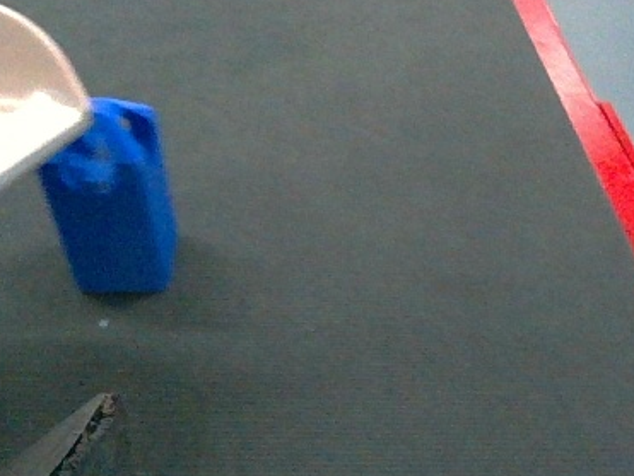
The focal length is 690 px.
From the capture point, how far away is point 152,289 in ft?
1.130

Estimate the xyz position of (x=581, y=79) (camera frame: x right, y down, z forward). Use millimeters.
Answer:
(209, -125, 534)

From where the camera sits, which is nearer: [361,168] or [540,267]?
[540,267]

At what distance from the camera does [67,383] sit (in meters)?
0.307

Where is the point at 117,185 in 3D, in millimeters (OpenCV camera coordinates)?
(-87, -23, 300)

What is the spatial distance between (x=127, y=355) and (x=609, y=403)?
0.733 ft

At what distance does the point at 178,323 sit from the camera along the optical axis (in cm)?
33.3

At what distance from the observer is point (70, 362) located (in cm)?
31.4

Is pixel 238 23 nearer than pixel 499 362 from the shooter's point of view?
No

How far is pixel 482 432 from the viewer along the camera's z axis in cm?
29.1

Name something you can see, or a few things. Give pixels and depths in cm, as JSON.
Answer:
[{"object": "dark counter", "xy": [347, 268], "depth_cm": 36.4}]

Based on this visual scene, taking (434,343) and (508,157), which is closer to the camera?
(434,343)

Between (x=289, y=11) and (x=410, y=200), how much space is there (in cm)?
27.5

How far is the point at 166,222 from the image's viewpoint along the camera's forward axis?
13.40 inches

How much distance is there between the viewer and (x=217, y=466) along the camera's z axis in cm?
27.9

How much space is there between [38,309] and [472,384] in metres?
0.212

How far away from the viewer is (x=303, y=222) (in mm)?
392

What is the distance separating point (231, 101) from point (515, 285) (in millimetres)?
243
